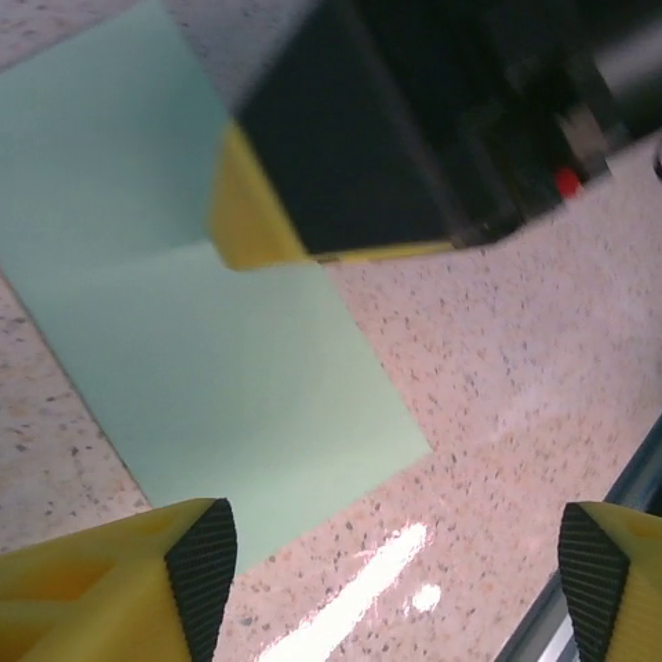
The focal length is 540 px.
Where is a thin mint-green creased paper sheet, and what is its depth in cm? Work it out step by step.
Pixel: (233, 385)
Opposite edges: (32, 59), (318, 521)
Apparent size = √((318 − 32)² + (521 − 59)²) = 543 px
Physical size ≈ 21.6 cm
Depth = focal length × physical size / apparent size = 540 × 21.6 / 543 = 21.5 cm
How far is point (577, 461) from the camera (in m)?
0.30
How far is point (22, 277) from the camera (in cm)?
18.7
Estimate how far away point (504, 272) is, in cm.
31.2
